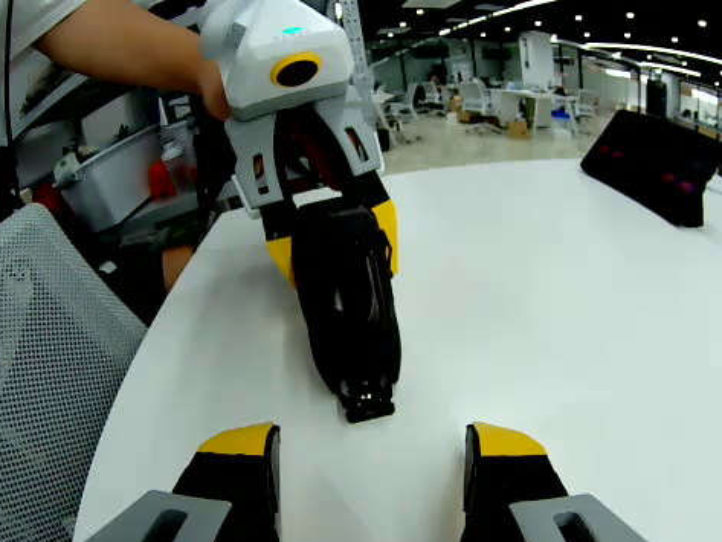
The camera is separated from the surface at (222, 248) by 376 mm.
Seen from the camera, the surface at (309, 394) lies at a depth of 175 mm.
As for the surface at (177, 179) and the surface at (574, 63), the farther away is the surface at (574, 63).
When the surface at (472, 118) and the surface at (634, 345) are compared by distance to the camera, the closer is the surface at (634, 345).
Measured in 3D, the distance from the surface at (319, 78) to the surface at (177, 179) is 1054 mm.
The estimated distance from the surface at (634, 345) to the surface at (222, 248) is 421 mm.
